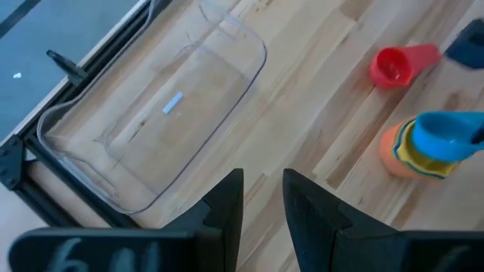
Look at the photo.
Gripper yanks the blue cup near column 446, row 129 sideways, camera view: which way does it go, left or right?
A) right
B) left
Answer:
B
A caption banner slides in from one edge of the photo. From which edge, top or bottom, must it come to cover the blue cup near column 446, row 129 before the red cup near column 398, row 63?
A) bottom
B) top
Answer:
A
